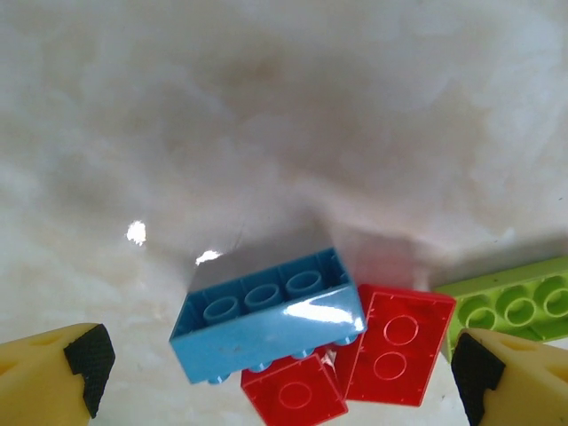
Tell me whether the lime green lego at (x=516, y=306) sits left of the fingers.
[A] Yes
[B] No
B
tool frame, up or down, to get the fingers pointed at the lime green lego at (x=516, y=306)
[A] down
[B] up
A
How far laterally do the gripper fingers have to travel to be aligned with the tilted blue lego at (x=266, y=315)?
0.005 m left
